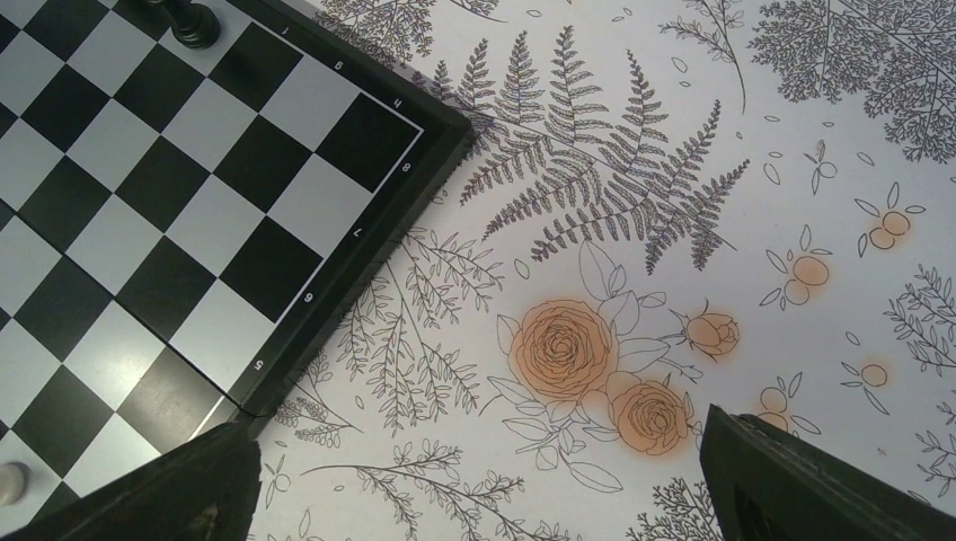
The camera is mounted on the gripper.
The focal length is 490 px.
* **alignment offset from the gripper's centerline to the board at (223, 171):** 11.2 centimetres to the left, then 2.5 centimetres up
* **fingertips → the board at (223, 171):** 16.9 centimetres
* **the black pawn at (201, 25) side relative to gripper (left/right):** left
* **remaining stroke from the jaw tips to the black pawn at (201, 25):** 15.7 centimetres
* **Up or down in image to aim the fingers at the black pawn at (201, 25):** up
